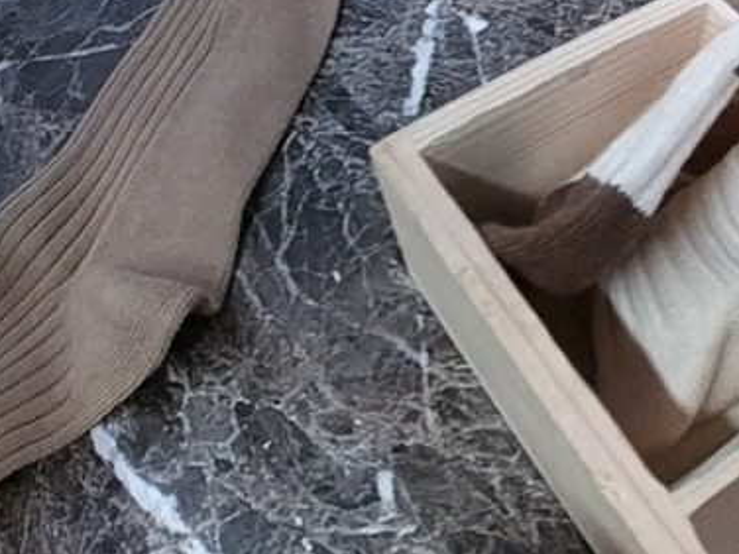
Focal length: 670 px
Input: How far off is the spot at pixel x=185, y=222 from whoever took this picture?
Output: approx. 0.182 m
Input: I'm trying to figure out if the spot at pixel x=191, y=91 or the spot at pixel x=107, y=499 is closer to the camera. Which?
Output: the spot at pixel x=107, y=499
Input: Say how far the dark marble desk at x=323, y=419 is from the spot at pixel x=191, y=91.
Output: approx. 0.113 m
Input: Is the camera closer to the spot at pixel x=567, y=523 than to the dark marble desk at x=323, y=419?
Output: yes
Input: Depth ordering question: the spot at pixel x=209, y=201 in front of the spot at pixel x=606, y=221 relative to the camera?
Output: no
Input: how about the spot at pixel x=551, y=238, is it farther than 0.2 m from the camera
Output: no
